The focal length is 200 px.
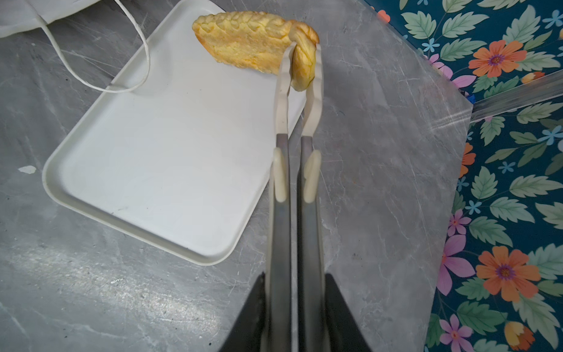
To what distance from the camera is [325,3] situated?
378 millimetres

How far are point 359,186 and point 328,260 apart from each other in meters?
0.13

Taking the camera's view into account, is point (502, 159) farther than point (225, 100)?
Yes

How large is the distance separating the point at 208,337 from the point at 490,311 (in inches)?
18.66

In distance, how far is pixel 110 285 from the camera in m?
0.25

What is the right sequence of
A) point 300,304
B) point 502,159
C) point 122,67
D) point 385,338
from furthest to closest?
point 502,159 > point 385,338 > point 122,67 > point 300,304

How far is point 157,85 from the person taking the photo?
0.918 ft

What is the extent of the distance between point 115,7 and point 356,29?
39.5cm

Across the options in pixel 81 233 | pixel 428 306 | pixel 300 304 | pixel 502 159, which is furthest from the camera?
pixel 502 159

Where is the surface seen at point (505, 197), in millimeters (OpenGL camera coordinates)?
(463, -42, -398)

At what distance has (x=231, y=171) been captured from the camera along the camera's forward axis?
0.971 feet

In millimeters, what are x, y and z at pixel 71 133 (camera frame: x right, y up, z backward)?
(-236, 45, -245)

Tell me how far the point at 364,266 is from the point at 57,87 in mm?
480

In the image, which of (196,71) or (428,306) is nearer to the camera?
(196,71)

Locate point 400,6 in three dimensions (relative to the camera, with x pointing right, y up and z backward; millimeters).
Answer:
(252, 338, -408)

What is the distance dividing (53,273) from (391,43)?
62.8 cm

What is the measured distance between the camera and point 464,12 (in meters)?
0.37

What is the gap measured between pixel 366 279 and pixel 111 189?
1.267 ft

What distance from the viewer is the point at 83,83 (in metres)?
0.26

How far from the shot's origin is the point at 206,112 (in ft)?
0.96

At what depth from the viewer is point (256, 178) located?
305 millimetres

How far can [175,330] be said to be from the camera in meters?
0.27

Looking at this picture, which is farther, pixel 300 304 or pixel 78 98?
pixel 78 98
